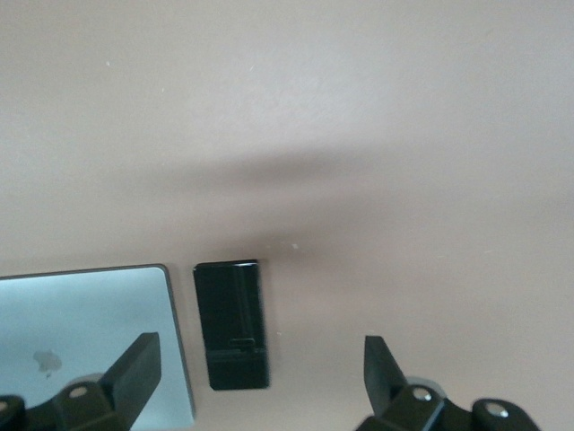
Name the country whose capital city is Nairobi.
Nairobi is the capital of Kenya.
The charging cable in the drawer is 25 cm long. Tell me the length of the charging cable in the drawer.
The charging cable is 25 cm long.
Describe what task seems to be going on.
A gripper seems to be positioned over a flat surface, possibly to pick up one of the items lying on it.
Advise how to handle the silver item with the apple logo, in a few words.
Grip gently; avoid scratching or bending it.
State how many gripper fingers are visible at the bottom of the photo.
There are two gripper fingers visible.
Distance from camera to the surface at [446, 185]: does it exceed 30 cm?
Yes.
